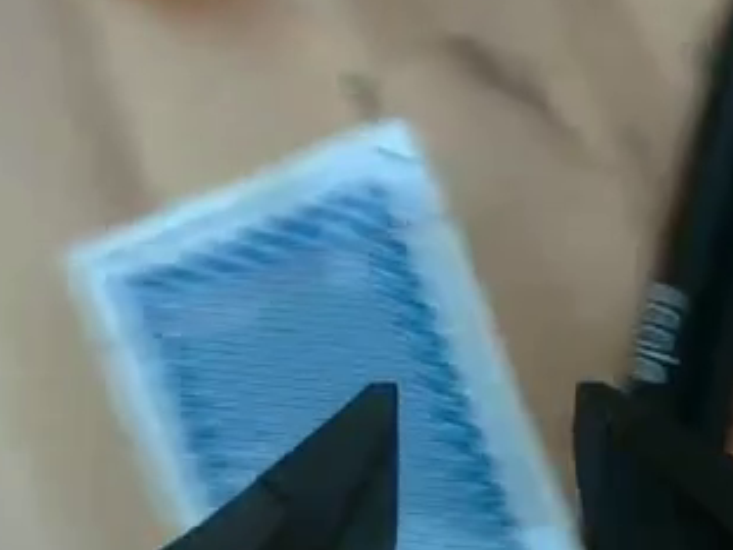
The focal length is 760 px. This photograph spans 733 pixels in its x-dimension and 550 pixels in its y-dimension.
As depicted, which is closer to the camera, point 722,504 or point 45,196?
point 722,504

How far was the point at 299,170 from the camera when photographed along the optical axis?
0.446ft

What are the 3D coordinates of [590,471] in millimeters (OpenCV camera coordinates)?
(28, 25, 94)

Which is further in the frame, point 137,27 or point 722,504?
point 137,27

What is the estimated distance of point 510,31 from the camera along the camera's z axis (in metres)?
0.150

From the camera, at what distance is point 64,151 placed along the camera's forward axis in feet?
0.527

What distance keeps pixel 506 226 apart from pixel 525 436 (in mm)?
42

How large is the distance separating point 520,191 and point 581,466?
6.6 centimetres

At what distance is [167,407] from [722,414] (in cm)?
10.3

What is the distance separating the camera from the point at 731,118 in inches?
5.53

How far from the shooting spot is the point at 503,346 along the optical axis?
151mm

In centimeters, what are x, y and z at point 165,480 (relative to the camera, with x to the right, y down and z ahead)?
(-3.6, 3.7, 14.0)

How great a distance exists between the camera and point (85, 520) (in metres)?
0.162

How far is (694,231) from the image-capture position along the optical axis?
5.51 inches

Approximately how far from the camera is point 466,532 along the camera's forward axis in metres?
0.134

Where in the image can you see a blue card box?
(325, 403)

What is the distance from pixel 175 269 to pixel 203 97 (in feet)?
0.129

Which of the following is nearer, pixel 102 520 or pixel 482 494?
pixel 482 494
